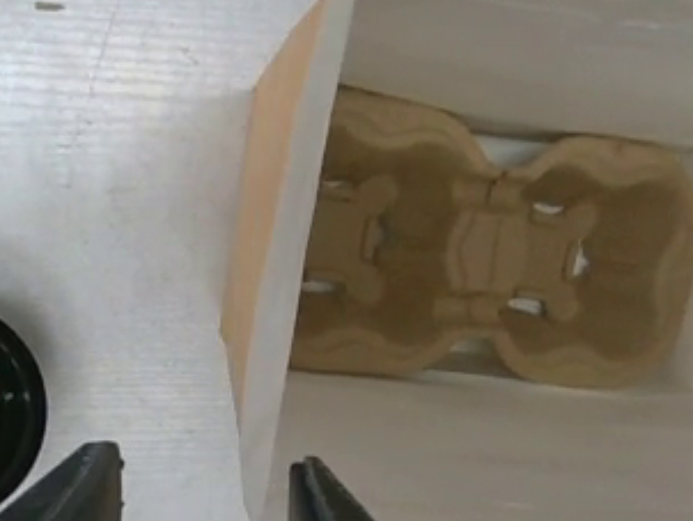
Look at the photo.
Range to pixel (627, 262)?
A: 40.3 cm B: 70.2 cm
A: 40.3 cm
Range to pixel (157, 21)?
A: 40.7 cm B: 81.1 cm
A: 40.7 cm
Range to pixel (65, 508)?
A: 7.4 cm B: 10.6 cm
B: 10.6 cm
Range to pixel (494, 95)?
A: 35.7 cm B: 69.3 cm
A: 35.7 cm
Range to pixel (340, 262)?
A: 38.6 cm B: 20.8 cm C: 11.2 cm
A: 38.6 cm
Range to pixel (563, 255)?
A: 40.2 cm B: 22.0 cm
A: 40.2 cm
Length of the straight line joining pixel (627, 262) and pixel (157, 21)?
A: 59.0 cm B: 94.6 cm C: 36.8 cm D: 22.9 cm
D: 22.9 cm
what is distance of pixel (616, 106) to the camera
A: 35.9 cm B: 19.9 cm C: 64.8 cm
A: 35.9 cm
